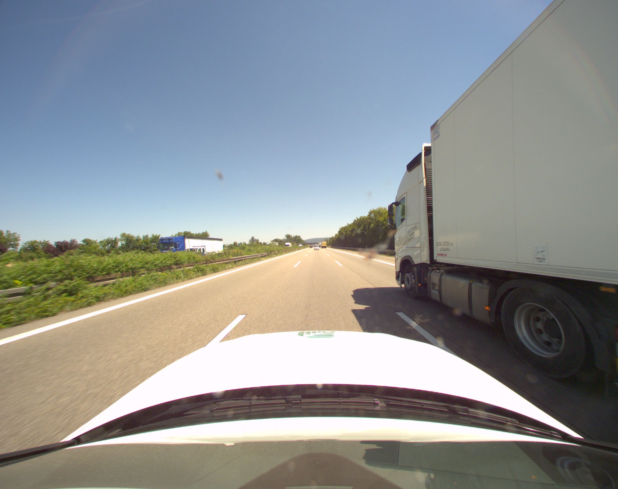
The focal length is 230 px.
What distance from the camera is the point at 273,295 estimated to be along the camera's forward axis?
277 inches

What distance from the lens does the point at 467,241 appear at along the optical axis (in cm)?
381

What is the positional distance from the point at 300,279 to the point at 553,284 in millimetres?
8062

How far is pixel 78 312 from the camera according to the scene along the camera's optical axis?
18.4ft

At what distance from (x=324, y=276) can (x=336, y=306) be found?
18.1 feet

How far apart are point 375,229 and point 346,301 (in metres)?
41.9

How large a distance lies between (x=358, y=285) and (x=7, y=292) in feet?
29.6

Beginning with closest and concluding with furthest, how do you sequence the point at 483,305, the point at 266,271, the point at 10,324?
the point at 483,305 < the point at 10,324 < the point at 266,271

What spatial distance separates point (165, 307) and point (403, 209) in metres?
6.68

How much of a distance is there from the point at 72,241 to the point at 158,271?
84806 mm

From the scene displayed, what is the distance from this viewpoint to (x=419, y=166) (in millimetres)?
5659

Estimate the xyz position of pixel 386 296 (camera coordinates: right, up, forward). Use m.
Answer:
(2.14, -1.52, 6.71)

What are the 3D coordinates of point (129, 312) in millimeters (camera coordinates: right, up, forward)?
(-4392, -1638, 5529)

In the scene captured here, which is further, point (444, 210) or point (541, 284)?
point (444, 210)

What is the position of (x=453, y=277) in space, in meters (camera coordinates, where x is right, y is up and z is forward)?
(2.69, -0.65, 4.43)

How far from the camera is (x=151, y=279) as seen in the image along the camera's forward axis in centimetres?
893

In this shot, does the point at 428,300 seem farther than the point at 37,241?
No

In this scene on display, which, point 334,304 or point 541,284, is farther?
point 334,304

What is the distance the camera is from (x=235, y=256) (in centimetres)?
1979

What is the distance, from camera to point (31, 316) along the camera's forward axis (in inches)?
198

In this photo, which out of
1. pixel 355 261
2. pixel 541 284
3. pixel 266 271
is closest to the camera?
pixel 541 284

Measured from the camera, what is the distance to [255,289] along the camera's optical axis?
317 inches

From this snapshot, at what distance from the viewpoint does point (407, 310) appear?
17.1 feet
